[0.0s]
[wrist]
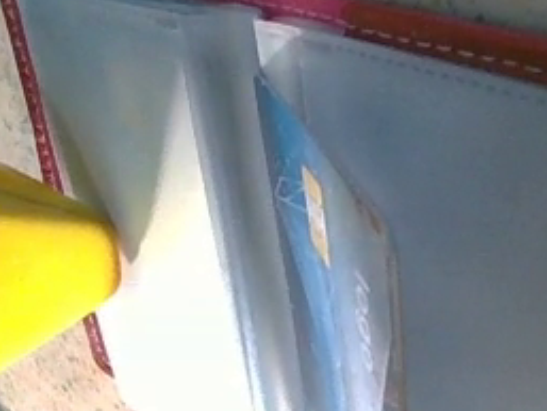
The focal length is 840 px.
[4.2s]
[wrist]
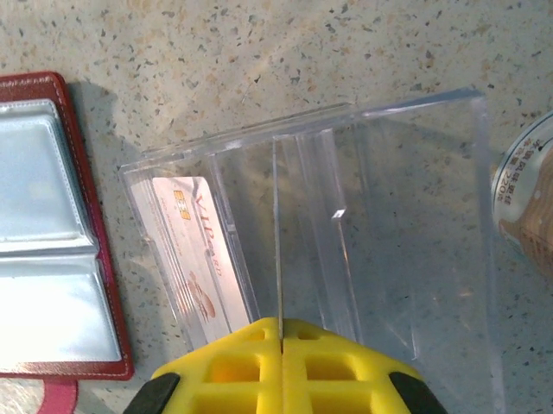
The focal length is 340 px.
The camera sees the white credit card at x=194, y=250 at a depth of 0.15 m.
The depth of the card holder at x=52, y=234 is 0.16 m.
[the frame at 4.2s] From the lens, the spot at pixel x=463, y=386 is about 0.17 m away.
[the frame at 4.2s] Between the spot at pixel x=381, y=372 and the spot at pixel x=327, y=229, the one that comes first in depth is the spot at pixel x=381, y=372.
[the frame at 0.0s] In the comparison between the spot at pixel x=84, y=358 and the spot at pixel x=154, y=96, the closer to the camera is the spot at pixel x=154, y=96.
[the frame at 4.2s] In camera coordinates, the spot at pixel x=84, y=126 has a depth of 0.15 m.
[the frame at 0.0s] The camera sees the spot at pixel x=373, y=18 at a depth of 0.10 m.
